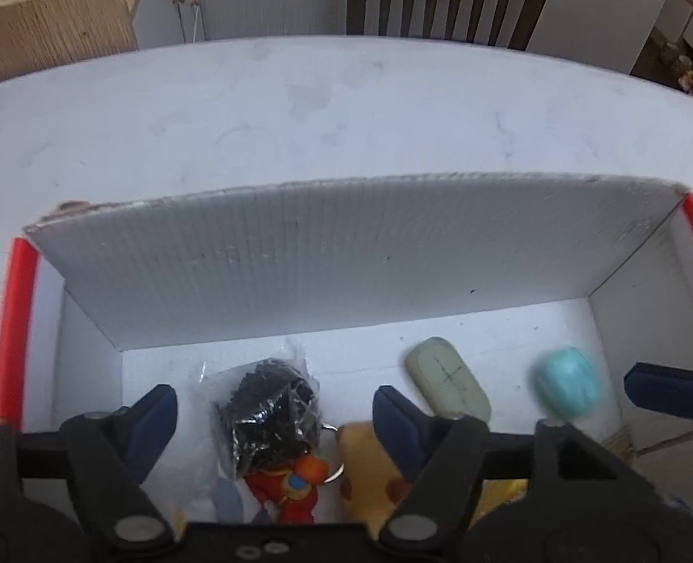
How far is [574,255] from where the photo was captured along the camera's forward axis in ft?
0.682

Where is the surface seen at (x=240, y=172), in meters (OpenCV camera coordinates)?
(-0.065, -0.068, 0.279)

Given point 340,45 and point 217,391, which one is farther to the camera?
point 340,45

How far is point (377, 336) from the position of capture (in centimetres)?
23.5

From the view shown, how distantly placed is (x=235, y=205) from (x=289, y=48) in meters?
0.264

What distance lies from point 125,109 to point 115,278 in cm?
20.3

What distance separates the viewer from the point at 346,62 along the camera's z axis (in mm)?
342

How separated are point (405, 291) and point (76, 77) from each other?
1.051 feet

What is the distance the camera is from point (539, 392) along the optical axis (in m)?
0.229

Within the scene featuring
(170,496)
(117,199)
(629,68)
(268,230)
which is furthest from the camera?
(629,68)

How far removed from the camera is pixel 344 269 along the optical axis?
186mm

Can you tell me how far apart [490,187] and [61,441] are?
14.9 cm

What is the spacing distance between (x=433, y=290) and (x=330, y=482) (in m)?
0.100

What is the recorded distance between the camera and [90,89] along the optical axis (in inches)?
12.09

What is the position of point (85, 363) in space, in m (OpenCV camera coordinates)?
(-0.104, 0.033, 0.164)

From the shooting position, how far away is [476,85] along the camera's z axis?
1.141 ft

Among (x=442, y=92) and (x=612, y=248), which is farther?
(x=442, y=92)

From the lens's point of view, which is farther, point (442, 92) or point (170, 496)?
point (442, 92)

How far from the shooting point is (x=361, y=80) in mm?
333

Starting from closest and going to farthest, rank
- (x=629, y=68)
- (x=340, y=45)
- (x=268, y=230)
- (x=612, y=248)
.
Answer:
(x=268, y=230)
(x=612, y=248)
(x=340, y=45)
(x=629, y=68)

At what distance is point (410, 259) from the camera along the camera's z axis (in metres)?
0.188

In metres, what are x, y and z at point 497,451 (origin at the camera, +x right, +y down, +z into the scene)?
(0.033, 0.036, 0.091)

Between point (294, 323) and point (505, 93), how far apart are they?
270 millimetres
